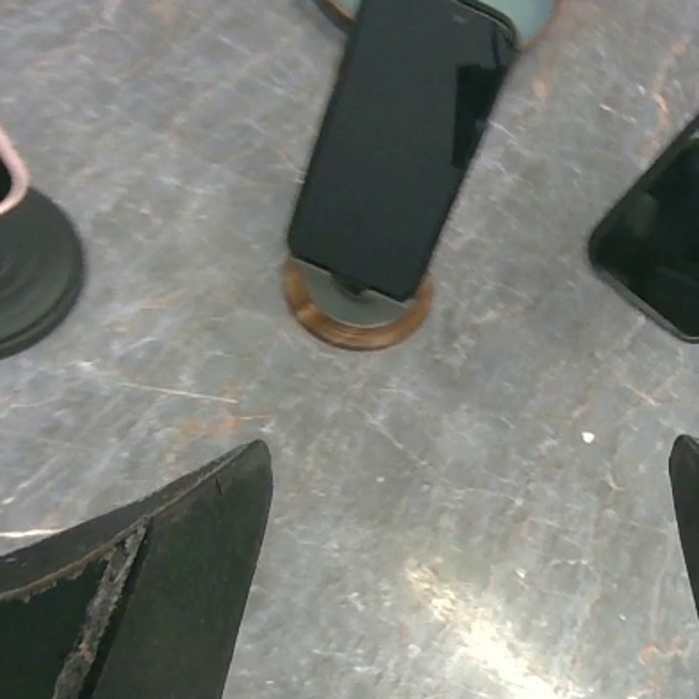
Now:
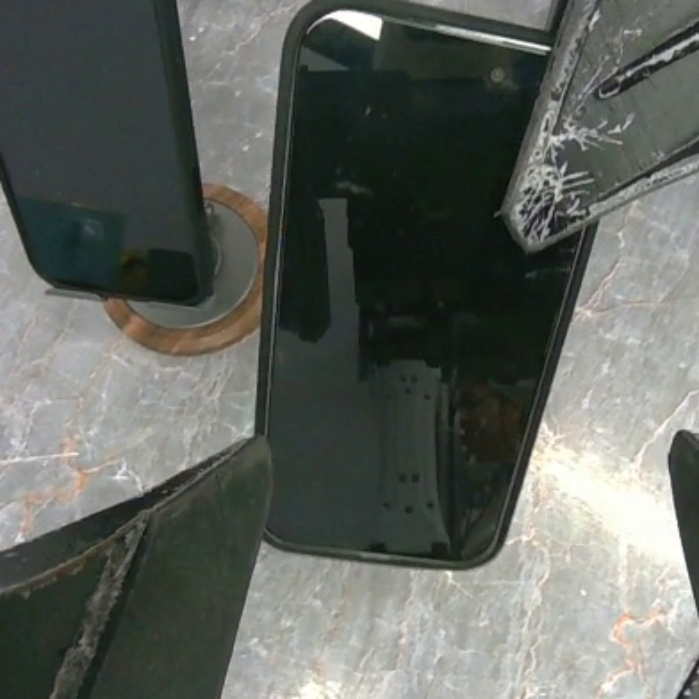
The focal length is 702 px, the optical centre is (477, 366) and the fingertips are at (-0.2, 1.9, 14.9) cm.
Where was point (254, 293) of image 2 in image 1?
[407, 313]
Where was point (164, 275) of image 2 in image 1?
[386, 265]
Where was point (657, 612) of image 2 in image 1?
[676, 647]
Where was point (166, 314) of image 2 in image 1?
[337, 309]
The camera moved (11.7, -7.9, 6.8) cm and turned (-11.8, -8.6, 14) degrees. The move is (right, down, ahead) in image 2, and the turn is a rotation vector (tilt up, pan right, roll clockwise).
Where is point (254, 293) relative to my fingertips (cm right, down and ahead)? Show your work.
Match in image 1: (407, 313)
Lens distortion: small
With the camera's turn undone = (407, 313) rotated by (11.8, 8.6, -14) degrees = (482, 171)
Disparity in x = 482 − 254 = 228 px
Pixels from centre = 482 − 477 = 5 px
Depth = (focal length × move right − pixels from centre × move ahead) / disparity = (702 × 11.7 − 5 × 6.8) / 228 = (8213.4 − 34) / 228 = 8179.4 / 228 = 35.9 cm
Right of the camera = (x − centre x) × depth / focal length = (254 − 477) × 35.9 / 702 = -11.4 cm
Down from the camera = (y − centre y) × depth / focal length = (293 − 366) × 35.9 / 702 = -3.7 cm
From the fingertips = (right, down, depth) − fingertips = (-11.4, -3.7, 35.9) − (-0.2, 1.9, 14.9) = (-11.2, -5.6, 21.0) cm
Between the fingers? no
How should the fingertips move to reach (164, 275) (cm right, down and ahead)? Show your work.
Match in image 1: (386, 265)
Lens distortion: small
With the camera's turn undone = (386, 265) rotated by (11.8, 8.6, -14) degrees = (449, 128)
Disparity in x = 449 − 164 = 285 px
Pixels from centre = 449 − 477 = -28 px
Depth = (focal length × move right − pixels from centre × move ahead) / disparity = (702 × 11.7 − (-28) × 6.8) / 285 = (8213.4 − (-190.4)) / 285 = 8403.8 / 285 = 29.5 cm
Right of the camera = (x − centre x) × depth / focal length = (164 − 477) × 29.5 / 702 = -13.2 cm
Down from the camera = (y − centre y) × depth / focal length = (275 − 366) × 29.5 / 702 = -3.8 cm
From the fingertips = (right, down, depth) − fingertips = (-13.2, -3.8, 29.5) − (-0.2, 1.9, 14.9) = (-13.0, -5.7, 14.6) cm
Between the fingers? no
